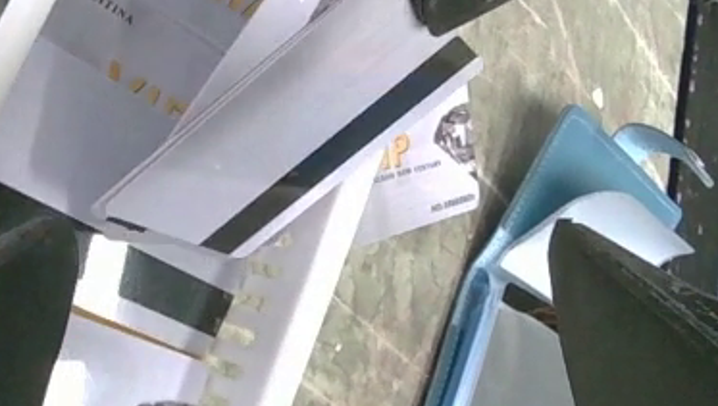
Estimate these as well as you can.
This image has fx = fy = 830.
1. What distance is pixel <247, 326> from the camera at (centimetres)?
The depth is 22.7 cm.
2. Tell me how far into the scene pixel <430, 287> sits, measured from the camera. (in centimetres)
I'd estimate 31.7 cm.
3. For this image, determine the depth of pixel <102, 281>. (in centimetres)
Depth: 20.9 cm.
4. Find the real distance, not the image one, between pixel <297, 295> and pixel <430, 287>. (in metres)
About 0.106 m.
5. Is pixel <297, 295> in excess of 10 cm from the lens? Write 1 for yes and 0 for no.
1
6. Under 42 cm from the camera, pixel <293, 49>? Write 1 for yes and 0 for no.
1
